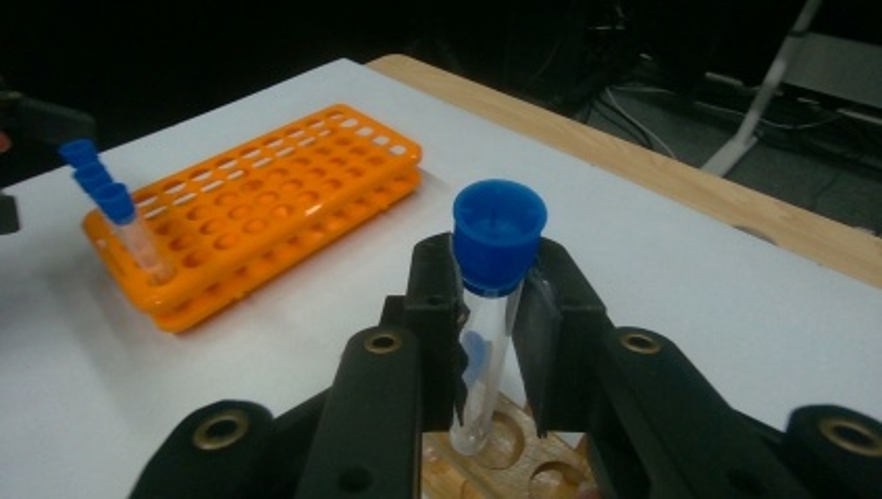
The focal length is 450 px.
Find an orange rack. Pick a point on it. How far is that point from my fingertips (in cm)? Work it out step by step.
Where the fingertips would meet: pixel (475, 275), depth ≈ 11.2 cm
Orange rack: pixel (248, 211), depth ≈ 34.1 cm
Ahead = object depth − fingertip depth = 34.1 − 11.2 = 22.9 cm
Right of the fingertips ≈ -15.3 cm
Down from the fingertips ≈ -3.5 cm
Straight-line distance = √(ahead² + right² + down²) = √(22.9² + (-15.3)² + (-3.5)²) = 27.8 cm
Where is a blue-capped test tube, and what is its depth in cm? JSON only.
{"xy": [500, 215], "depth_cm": 7.5}
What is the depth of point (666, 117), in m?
1.739
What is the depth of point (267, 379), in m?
0.291
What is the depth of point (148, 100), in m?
1.000
